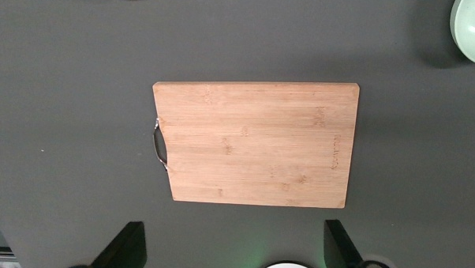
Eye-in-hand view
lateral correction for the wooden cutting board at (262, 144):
right by 0.9 inches
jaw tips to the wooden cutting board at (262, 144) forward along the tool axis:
14.3 inches
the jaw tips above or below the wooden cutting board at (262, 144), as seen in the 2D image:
below
